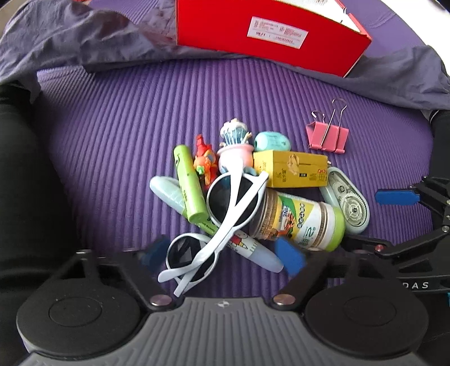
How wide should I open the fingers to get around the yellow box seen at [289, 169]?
0.031 metres
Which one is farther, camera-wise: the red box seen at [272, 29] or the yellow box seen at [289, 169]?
the red box
